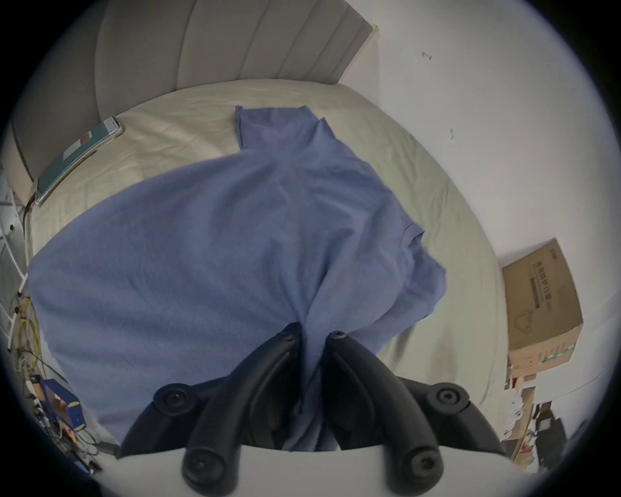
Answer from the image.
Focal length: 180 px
Q1. Give an estimate of the distance between point (x=345, y=123) and point (x=258, y=118). In centimeters, please.
A1. 22.5

Q2. Looking at this photo, is point (x=345, y=123) or point (x=208, y=304) farther from where the picture was taken?
A2. point (x=345, y=123)

Q3. the camera and point (x=454, y=365) more than 10 cm apart? Reply YES or NO.
A3. YES

Q4. Give me the depth of point (x=420, y=193). In centimeters, please.
A4. 37.4

